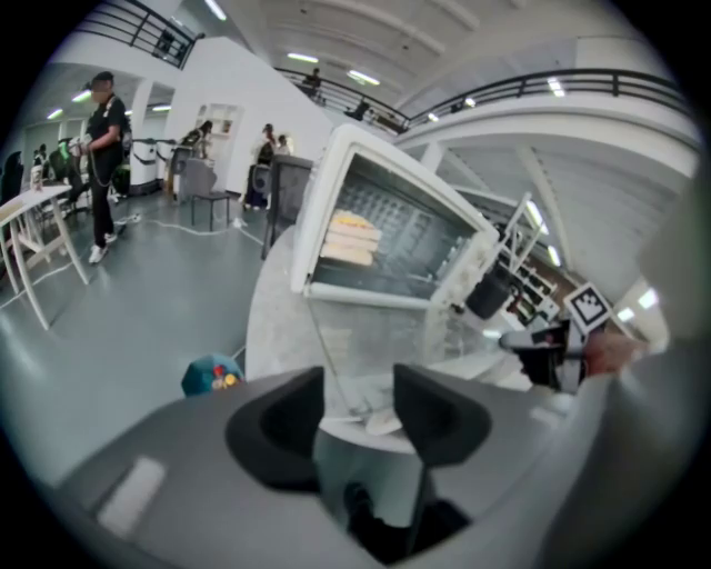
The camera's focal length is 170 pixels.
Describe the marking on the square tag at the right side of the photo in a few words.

Black-and-white blocky fiducial pattern

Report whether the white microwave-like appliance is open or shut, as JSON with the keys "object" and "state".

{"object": "microwave-like appliance", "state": "open"}

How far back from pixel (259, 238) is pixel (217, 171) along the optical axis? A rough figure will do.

Looks like 464 millimetres.

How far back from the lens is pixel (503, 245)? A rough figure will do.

1242 millimetres from the camera.

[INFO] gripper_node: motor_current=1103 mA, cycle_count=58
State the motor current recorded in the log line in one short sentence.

The recorded motor current is 1103 mA.

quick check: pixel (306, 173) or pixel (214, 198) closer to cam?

Pixel (306, 173) is closer.

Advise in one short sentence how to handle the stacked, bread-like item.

Grip it gently from the sides so the layers don't get squashed or slide apart.

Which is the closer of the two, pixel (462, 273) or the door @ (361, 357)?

The door @ (361, 357).

